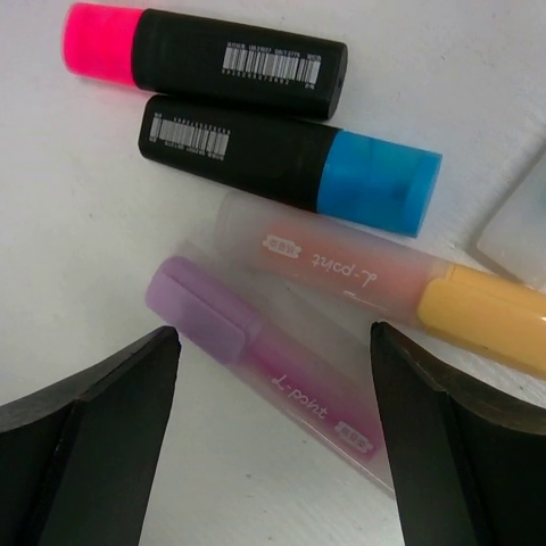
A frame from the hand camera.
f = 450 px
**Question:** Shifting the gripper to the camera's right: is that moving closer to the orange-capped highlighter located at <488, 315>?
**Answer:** Yes.

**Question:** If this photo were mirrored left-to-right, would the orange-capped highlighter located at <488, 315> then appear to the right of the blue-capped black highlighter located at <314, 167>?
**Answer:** No.

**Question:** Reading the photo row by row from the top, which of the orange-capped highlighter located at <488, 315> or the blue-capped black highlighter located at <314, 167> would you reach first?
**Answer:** The blue-capped black highlighter.

